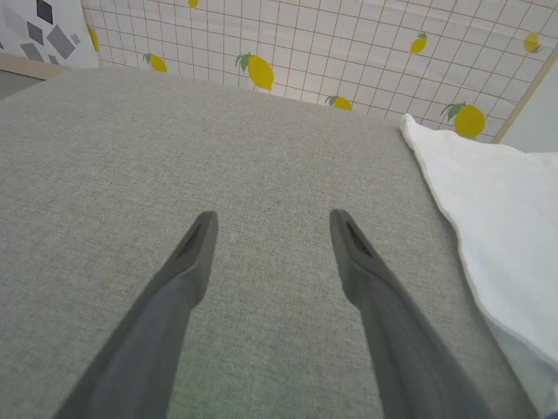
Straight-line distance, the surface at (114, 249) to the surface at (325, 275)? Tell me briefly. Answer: ~12.2 cm
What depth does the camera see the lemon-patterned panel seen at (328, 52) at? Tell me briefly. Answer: Looks like 74.9 cm.
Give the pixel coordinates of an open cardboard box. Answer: I can't tell, because I don't see any open cardboard box.
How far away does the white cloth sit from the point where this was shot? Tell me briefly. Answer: Around 21.7 cm.
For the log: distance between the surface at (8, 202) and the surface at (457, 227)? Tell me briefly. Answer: Just about 30.4 cm.
